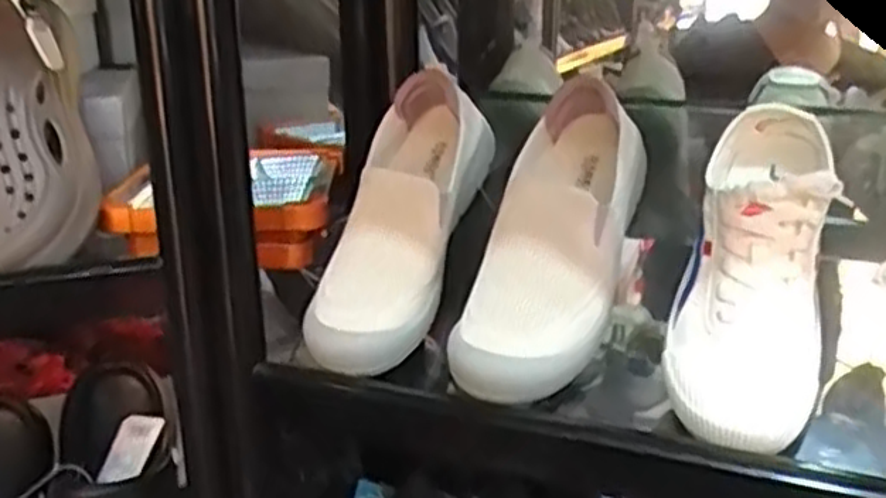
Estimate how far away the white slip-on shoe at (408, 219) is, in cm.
64.4
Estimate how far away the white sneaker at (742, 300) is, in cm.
54.6
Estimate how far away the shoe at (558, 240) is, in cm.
59.4
